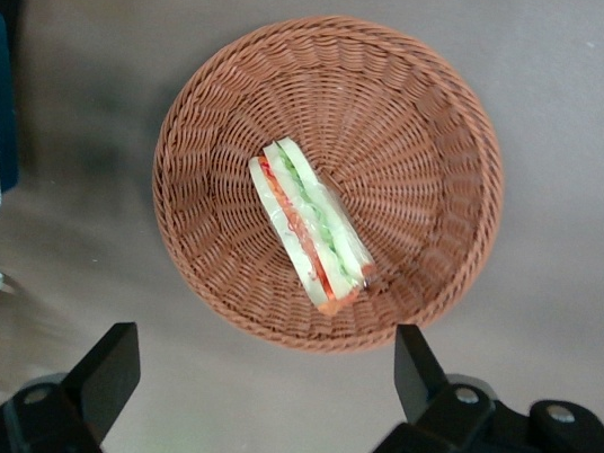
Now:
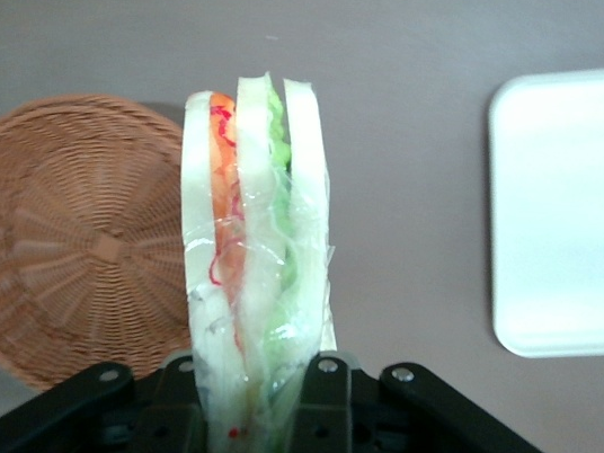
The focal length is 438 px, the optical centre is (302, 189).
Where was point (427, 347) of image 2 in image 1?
[565, 390]
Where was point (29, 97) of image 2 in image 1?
out of view
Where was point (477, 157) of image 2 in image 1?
out of view
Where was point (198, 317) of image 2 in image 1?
moved
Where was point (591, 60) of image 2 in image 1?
out of view
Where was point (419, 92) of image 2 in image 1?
out of view
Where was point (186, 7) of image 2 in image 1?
out of view
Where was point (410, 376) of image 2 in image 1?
on the gripper
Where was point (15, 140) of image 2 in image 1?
[291, 46]
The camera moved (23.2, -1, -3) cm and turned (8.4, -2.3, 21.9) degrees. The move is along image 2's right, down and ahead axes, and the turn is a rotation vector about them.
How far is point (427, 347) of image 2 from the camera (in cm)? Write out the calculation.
Same point in image 1: (565, 390)
Lens distortion: small
Without the rotation = (565, 390) rotated by (-8.4, 2.3, -21.9) degrees = (682, 348)
Parallax in x = 682 - 427 = 255 px
Pixels from centre = 682 - 302 = 380 px
Depth = (focal length × move right - pixels from centre × move ahead) / parallax = (438 × 23.2 - 380 × (-3)) / 255 = (10161.6 - (-1140)) / 255 = 11301.6 / 255 = 44.3 cm
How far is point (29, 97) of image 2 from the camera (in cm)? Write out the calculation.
Same point in image 1: out of view, so can't triangulate
Depth by eye ≈ 42.7 cm
